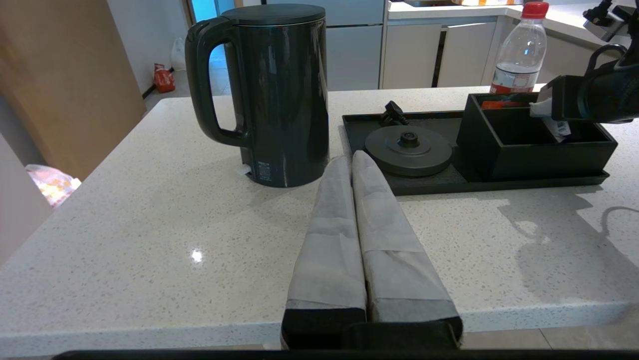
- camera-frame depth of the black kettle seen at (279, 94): 402 mm.
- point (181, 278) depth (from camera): 355 mm.
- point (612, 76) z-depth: 350 mm.
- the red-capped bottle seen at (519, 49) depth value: 495 mm.
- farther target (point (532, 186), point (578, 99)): Point (532, 186).
